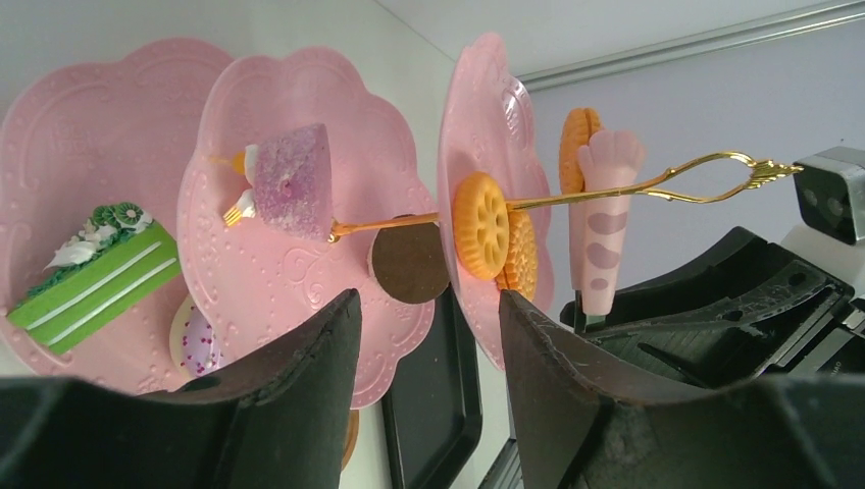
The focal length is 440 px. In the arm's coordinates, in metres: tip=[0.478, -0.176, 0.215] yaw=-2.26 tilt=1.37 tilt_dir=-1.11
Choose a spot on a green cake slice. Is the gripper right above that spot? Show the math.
Green cake slice: pixel (97, 287)
Spot straight below the gripper: (236, 310)
Error right in the picture ~ -0.021 m
Error up in the picture ~ 0.011 m
Picture right, in the arm's axes = (cos(yaw), sin(yaw)) = (cos(-2.26), sin(-2.26)) = (-0.636, -0.772)
Picture up, in the arm's axes = (-sin(yaw), cos(yaw)) = (0.772, -0.636)
Move = error right * picture right + error up * picture up = -0.021 * (-0.636, -0.772) + 0.011 * (0.772, -0.636) = (0.022, 0.009) m
New position = tip + move = (0.478, -0.176) + (0.022, 0.009) = (0.500, -0.167) m
Distance to move = sqrt(0.022**2 + 0.009**2) = 0.024 m
Lined up (within 0.02 m)? 0.024 >= 0.02, so no
